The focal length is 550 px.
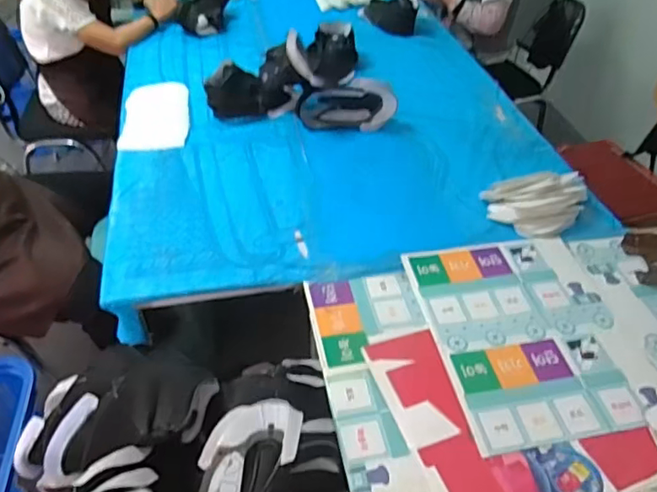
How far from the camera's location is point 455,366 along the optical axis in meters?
1.014

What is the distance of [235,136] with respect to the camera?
5.177 feet

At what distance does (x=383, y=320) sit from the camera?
3.579ft

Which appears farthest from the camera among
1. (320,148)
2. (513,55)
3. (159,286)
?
(513,55)

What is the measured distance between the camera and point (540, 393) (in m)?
0.981

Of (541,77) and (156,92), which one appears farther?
(541,77)

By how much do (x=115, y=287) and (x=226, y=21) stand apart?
1.488 metres

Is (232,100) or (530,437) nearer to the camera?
(530,437)

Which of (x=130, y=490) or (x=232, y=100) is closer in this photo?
(x=130, y=490)

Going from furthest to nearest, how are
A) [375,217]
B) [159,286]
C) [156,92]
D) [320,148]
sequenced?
[156,92]
[320,148]
[375,217]
[159,286]

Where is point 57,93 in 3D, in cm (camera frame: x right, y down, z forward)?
(-106.2, -59.7, 213.7)

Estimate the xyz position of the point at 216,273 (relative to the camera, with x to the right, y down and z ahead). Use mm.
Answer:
(-243, 59, 1182)

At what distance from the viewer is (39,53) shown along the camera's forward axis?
208.2cm

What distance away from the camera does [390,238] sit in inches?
50.06

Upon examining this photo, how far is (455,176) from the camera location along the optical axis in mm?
1461

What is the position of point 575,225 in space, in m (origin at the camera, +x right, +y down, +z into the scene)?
(0.587, -0.049, 1.296)

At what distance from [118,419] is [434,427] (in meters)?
0.539

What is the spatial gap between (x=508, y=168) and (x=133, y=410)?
1.091 m

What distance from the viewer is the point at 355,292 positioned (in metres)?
1.145

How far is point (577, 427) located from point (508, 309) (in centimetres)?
25.9

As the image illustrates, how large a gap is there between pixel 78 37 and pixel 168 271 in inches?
49.64

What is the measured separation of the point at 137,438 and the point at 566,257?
3.153 feet

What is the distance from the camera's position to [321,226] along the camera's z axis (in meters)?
1.305
